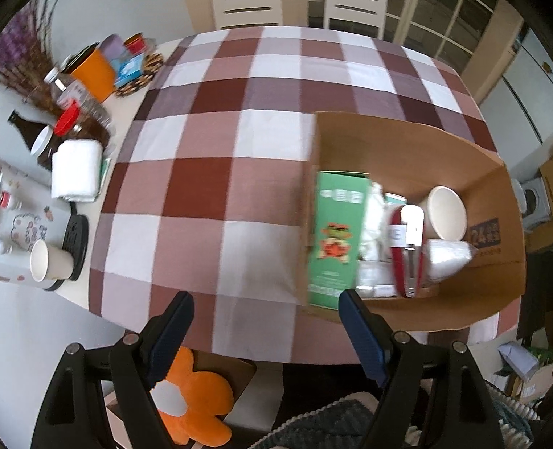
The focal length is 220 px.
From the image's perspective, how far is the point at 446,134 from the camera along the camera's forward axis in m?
0.149

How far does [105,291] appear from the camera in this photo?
0.930 feet

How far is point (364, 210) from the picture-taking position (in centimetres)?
16.5

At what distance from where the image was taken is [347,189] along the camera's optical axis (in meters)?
0.167

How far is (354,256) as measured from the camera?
6.73 inches

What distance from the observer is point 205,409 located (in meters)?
0.458

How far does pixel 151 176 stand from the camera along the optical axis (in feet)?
1.102

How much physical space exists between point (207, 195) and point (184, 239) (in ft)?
0.245

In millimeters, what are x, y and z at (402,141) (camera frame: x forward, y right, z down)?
(175, 119, -78)

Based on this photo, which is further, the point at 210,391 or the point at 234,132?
the point at 210,391

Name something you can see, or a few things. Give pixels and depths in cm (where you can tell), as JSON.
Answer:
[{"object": "paper cup", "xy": [47, 260]}, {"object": "white paper bowl", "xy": [447, 213], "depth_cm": 22.1}, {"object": "white roll", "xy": [76, 172]}, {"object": "plastic-wrapped pack", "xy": [449, 251], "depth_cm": 19.1}, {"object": "orange canister", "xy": [91, 74]}, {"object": "open cardboard box", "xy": [490, 193]}]

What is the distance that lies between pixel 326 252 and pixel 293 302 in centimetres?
12.6

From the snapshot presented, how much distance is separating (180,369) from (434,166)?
0.728m

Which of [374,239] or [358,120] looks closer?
[358,120]

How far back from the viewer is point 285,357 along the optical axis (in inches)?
10.06

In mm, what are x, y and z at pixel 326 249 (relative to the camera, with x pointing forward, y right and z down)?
(177, 40, 20)

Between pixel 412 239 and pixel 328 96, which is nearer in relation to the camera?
pixel 412 239

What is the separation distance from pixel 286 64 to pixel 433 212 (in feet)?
1.378
